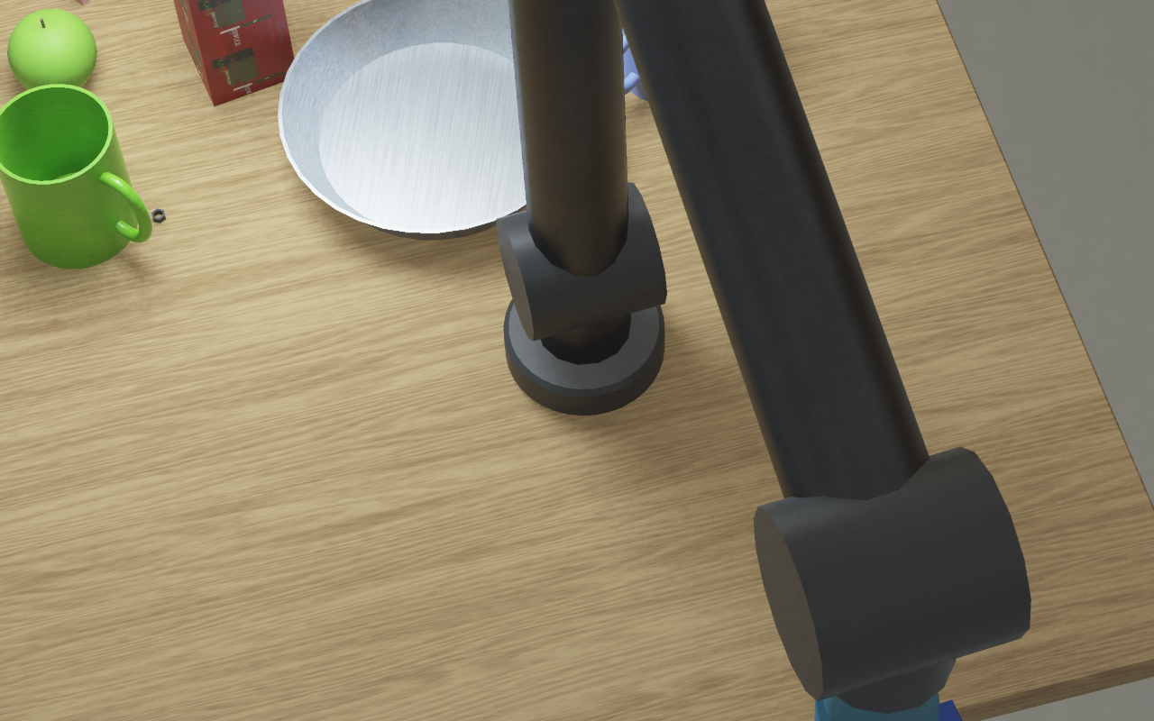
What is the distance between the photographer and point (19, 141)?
6.290 ft

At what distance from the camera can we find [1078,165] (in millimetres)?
3102

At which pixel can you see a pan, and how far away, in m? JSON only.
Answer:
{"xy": [408, 116], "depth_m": 2.001}

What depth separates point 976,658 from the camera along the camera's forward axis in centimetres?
175.1

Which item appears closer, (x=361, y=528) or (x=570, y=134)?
(x=570, y=134)

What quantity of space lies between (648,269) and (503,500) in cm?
20.6

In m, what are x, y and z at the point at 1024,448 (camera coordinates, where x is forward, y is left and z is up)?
(1.836, -0.324, -0.064)

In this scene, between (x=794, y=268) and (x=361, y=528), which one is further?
(x=361, y=528)

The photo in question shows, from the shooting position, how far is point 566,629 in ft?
5.81

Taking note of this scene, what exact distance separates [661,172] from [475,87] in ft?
0.55

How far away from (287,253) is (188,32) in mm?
199

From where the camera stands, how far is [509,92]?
2011mm

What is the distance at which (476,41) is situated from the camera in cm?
203.4

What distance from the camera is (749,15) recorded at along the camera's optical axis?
1.19 meters

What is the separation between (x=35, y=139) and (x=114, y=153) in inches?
3.56

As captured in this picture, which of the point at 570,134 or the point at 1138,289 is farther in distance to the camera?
the point at 1138,289

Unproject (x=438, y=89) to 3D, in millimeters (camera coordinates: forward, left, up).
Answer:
(2015, 110, 215)

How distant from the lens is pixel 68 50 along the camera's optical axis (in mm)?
1980
